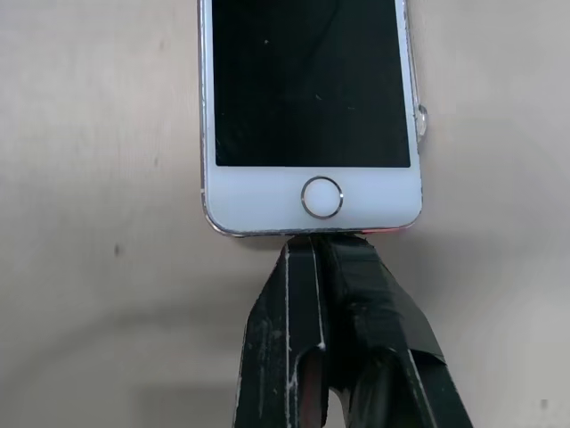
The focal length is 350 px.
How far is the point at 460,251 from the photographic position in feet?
0.376

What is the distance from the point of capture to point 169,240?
0.099m

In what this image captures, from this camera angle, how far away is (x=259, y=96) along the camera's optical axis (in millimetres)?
89

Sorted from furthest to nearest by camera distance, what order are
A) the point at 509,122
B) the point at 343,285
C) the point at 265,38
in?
the point at 509,122 > the point at 265,38 > the point at 343,285

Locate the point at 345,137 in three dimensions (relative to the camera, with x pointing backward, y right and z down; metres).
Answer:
(-0.094, 0.017, -0.020)

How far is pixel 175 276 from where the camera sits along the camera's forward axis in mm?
99

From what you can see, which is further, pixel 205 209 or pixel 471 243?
pixel 471 243

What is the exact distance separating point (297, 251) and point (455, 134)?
0.243 feet

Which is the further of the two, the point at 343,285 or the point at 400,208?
the point at 400,208

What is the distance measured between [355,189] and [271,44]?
0.044 meters

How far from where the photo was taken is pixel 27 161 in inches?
3.69

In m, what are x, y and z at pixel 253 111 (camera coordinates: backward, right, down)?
(-0.088, -0.007, -0.026)

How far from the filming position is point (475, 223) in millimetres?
116

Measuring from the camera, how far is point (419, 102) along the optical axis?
11.4 cm

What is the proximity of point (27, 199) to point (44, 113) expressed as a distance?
2.4cm

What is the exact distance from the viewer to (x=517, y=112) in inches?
4.77

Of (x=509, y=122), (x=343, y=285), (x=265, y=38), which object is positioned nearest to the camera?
(x=343, y=285)

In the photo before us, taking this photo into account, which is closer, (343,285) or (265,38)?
(343,285)

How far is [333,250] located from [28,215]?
8.1 cm

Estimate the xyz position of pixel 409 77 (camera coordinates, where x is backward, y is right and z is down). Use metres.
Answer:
(-0.100, 0.037, -0.039)

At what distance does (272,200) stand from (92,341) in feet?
0.207

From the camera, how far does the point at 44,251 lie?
0.308 ft

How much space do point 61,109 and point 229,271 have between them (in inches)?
2.53
